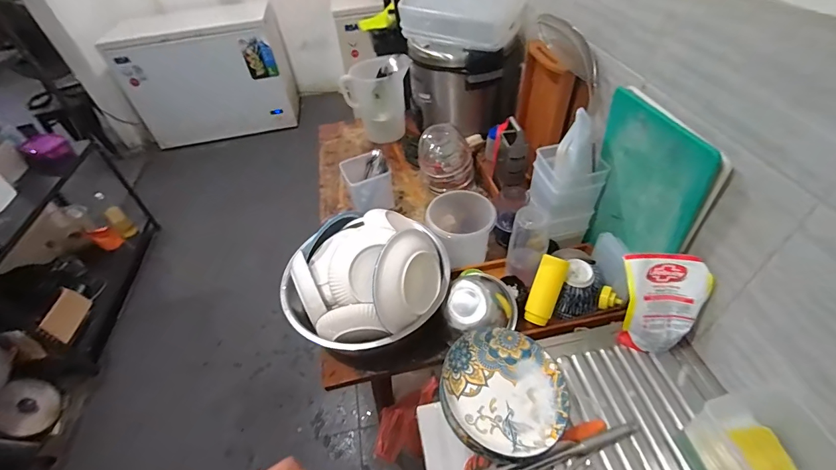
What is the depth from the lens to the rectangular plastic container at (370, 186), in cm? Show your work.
Opposite edges: (371, 151), (390, 209)
Real size across the view ≈ 19.7 cm
Apparent size = √((390 - 371)² + (209 - 151)²) = 61 px
Focal length ≈ 380 px
Distance from the camera = focal length × real size / apparent size = 380 × 19.7 / 61 = 122.7 cm
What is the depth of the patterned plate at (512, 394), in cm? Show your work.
Opposite edges: (504, 328), (504, 462)
Real size across the view ≈ 24.5 cm
Apparent size = 462 - 328 = 134 px
Distance from the camera = focal length × real size / apparent size = 380 × 24.5 / 134 = 69.5 cm
